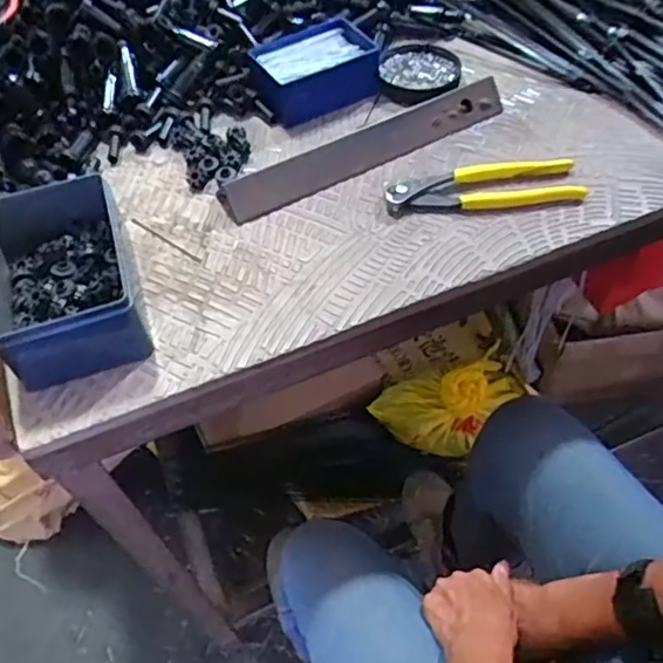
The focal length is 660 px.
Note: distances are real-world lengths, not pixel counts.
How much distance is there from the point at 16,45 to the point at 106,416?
0.398m

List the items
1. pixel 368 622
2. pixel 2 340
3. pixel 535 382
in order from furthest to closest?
1. pixel 535 382
2. pixel 368 622
3. pixel 2 340

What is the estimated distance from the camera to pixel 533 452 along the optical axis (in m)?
0.623

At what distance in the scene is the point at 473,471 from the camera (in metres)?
0.737

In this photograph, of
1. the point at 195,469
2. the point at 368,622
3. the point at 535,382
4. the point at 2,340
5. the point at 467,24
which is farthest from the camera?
the point at 535,382

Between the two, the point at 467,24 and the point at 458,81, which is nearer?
the point at 458,81

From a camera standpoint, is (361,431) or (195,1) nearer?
(195,1)

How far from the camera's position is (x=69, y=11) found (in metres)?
0.649

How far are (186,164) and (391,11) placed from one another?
32.5 cm

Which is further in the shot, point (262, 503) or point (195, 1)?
point (262, 503)

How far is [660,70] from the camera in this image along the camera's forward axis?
656mm

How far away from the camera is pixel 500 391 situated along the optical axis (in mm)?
1271

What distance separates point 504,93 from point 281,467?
2.433ft

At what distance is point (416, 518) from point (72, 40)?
801mm

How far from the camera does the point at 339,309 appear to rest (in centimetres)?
50.1

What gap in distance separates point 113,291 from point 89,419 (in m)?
0.092

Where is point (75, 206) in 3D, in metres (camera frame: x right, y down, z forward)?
(-0.207, -0.101, 0.532)

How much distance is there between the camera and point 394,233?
1.797 ft

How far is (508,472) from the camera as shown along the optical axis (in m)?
0.657

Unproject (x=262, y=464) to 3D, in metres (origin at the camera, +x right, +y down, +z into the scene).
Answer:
(-0.121, 0.234, 1.157)

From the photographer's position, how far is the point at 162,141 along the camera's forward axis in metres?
0.635

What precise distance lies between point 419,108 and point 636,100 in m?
0.221

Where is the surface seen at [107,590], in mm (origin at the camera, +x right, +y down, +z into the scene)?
(-397, 459, 1160)
